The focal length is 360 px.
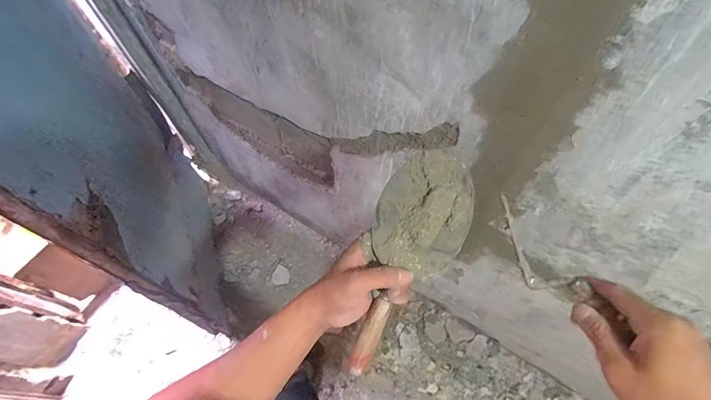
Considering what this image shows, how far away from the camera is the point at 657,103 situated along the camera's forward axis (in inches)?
15.91

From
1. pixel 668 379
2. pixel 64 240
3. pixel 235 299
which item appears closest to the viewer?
pixel 668 379

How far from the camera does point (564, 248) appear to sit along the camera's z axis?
2.263 feet

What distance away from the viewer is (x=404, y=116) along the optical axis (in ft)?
2.216

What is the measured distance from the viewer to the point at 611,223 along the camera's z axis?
0.573 metres

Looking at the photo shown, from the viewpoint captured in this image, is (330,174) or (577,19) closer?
(577,19)

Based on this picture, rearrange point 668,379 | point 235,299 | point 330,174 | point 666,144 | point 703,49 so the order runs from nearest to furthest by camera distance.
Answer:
point 668,379 → point 703,49 → point 666,144 → point 330,174 → point 235,299

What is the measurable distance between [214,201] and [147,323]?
57.3 centimetres

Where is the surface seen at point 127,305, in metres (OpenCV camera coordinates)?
(-0.937, 0.433, 1.497)

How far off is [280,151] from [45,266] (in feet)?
3.077

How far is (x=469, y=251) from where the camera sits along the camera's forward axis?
93.9cm

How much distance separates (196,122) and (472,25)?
1234 mm

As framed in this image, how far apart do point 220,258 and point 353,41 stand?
1.256 meters

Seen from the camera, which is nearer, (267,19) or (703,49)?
(703,49)

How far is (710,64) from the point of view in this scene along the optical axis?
0.352 m

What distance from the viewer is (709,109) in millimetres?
381

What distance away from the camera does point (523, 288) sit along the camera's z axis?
923 mm

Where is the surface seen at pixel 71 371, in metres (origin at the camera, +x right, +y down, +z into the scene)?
(-1.058, 0.636, 1.353)

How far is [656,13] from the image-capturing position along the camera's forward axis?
1.139 feet

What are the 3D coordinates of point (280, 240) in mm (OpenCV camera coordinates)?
(-333, 180, 1617)

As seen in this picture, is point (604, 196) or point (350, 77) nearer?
point (604, 196)

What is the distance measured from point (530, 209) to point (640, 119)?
0.258m

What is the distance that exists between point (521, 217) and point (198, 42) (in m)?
0.842
